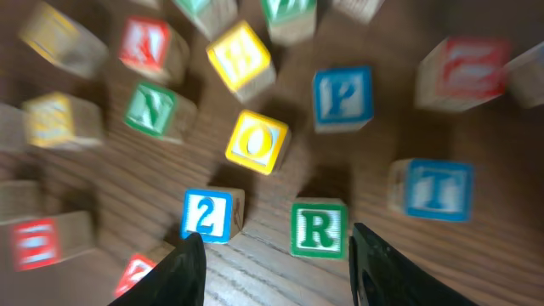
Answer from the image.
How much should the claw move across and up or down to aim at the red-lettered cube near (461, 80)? Right 10 cm; up 5 cm.
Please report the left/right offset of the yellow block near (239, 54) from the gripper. Left 2 cm.
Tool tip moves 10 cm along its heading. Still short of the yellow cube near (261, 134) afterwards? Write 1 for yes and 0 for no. 0
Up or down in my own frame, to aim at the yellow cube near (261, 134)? Up.
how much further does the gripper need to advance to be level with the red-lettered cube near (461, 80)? Approximately 8 cm.
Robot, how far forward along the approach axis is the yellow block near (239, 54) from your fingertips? Approximately 10 cm.
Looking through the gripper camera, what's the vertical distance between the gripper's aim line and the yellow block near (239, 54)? Up 6 cm.
